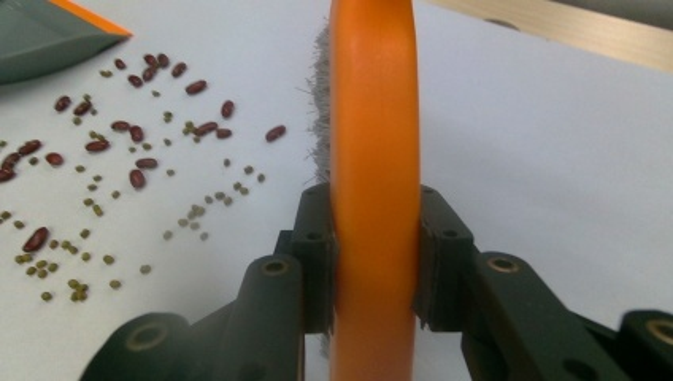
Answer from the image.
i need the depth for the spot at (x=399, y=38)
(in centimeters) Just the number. 8.3
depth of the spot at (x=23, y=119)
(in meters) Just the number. 0.270
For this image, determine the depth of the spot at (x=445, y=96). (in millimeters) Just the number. 260
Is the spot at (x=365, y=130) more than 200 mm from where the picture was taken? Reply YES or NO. NO
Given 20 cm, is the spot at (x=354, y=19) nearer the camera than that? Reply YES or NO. YES
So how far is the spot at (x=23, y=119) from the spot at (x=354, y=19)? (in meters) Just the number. 0.314
